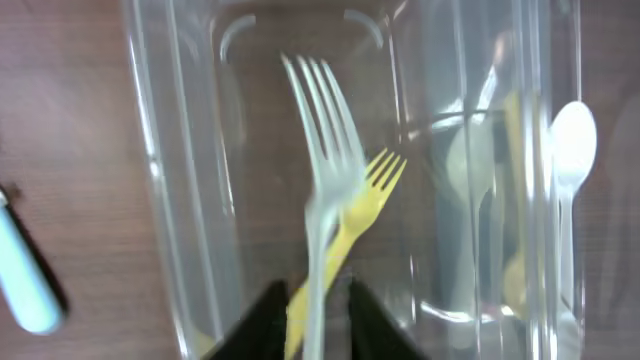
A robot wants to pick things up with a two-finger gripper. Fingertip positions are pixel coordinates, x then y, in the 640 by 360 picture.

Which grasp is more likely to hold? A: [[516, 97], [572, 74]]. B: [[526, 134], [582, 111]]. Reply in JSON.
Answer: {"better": "B", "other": "misses"}

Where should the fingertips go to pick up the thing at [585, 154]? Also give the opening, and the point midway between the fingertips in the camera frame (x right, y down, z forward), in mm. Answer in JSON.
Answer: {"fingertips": [[515, 152], [599, 131]], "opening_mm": 70, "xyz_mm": [169, -28, 229]}

